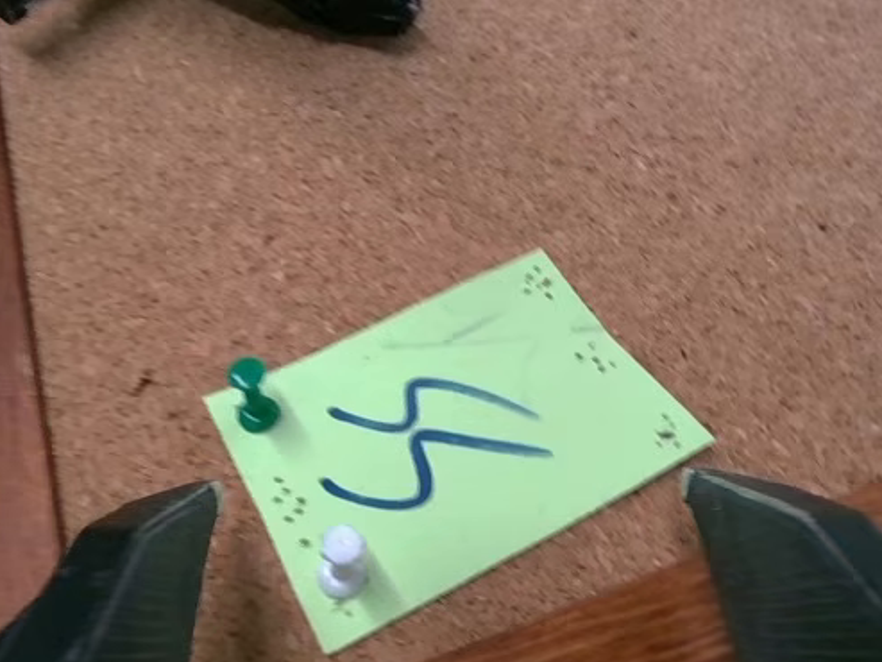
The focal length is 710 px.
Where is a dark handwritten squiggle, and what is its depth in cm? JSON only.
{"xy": [428, 435], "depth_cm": 12.7}
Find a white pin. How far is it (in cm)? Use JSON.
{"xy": [342, 578], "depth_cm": 11.1}
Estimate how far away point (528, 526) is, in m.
0.12
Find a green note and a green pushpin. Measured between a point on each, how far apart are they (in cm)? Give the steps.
Green note: pixel (485, 417), depth ≈ 12.9 cm
Green pushpin: pixel (258, 415), depth ≈ 12.5 cm
Gap across the image ≈ 4.1 cm
Depth gap = 12.9 − 12.5 = 0.4 cm
Straight-line distance = √(gap across the image² + depth gap²) = √(4.1² + 0.4²) = 4.1 cm
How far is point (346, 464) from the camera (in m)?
0.12
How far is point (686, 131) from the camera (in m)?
0.17
